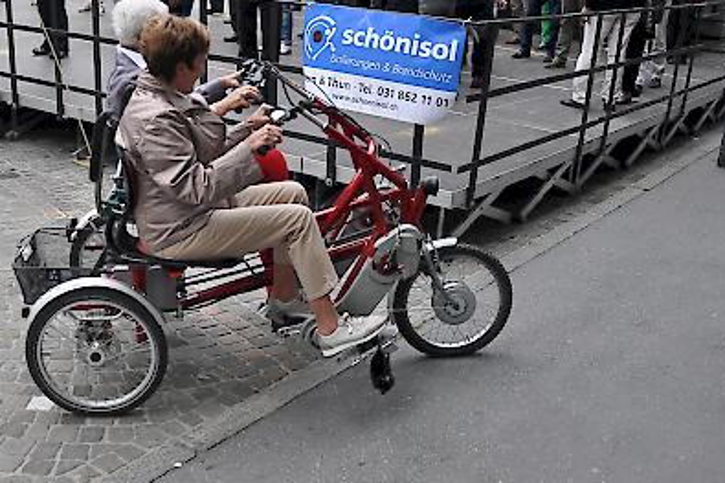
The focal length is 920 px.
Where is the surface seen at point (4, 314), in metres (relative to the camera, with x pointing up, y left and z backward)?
(-0.42, 2.03, -5.11)

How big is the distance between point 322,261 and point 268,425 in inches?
30.2

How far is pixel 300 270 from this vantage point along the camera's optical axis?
4105mm

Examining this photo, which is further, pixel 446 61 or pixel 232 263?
pixel 446 61

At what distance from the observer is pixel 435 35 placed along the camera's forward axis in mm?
5597

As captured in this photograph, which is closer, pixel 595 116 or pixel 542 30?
pixel 595 116

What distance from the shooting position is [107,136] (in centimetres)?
429

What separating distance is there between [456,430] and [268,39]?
348 cm

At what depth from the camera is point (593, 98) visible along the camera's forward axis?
9138mm

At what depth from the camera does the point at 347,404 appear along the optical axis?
4.32 meters

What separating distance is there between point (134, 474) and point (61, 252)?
1.42 metres

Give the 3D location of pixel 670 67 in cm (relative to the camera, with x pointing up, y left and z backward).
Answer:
(218, -385, -1163)

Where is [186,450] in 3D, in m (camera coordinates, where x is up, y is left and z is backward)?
(-0.88, 0.74, -3.85)

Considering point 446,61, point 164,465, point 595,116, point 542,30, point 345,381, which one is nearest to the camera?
point 164,465

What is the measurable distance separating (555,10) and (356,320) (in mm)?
8248

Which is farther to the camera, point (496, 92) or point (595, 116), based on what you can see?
point (595, 116)

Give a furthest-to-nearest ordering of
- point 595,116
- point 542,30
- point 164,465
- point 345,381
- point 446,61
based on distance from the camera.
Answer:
point 542,30 → point 595,116 → point 446,61 → point 345,381 → point 164,465

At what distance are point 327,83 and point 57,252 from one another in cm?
232

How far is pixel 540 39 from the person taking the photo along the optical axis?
12310 millimetres

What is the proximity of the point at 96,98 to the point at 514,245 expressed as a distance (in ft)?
12.8

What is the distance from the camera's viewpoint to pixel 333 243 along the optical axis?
4430 mm

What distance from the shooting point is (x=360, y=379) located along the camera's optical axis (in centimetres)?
456

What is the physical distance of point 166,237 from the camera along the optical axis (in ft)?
12.9
